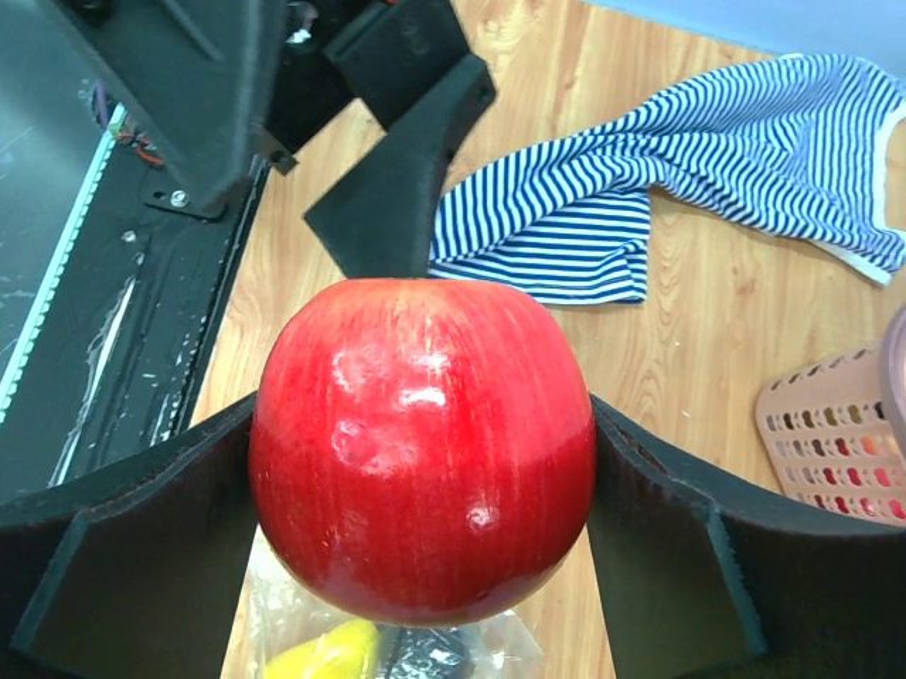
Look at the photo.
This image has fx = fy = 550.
Prompt: Edge to edge, how wide is the apple located at [423, 453]? Reply in plain English.
Response: Around 7.0 centimetres across.

Prompt: Need depth of the apple located at [423, 453] from the camera. Reply in plain English.
Response: It's 9.4 centimetres away.

